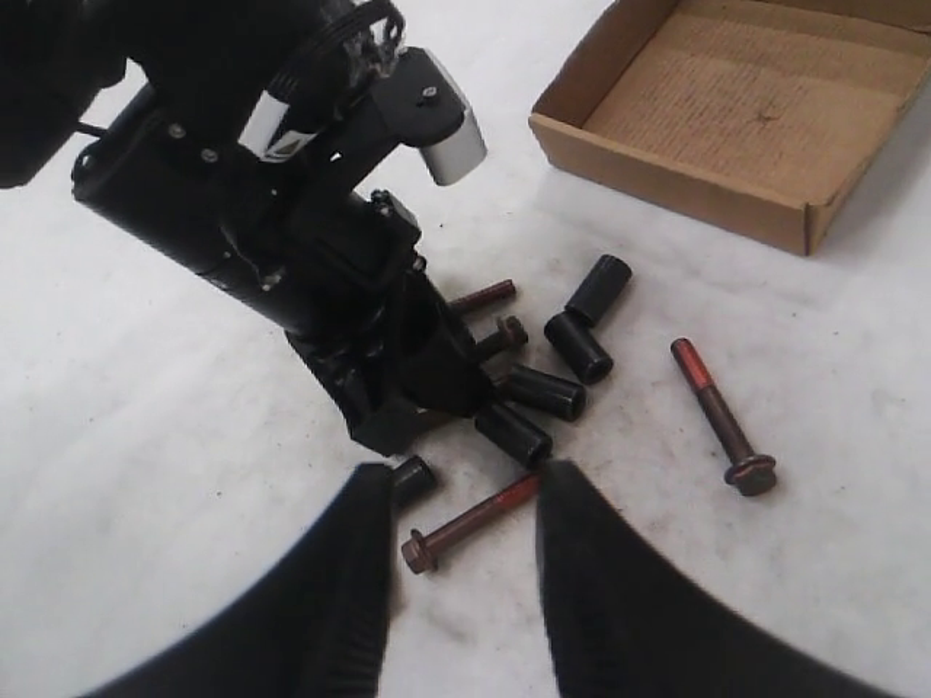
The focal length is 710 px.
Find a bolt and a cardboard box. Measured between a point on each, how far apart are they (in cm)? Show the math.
Bolt: pixel (422, 551), depth ≈ 31.0 cm
Cardboard box: pixel (742, 115), depth ≈ 37.8 cm
Difference in the image plane ≈ 26.6 cm
Depth difference = 37.8 - 31.0 = 6.8 cm
Total distance = sqrt(difference in the image plane^2 + depth difference^2) = sqrt(26.6^2 + 6.8^2) = 27.5 cm
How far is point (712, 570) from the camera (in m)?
0.284
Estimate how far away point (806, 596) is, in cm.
26.8
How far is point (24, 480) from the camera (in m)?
0.443
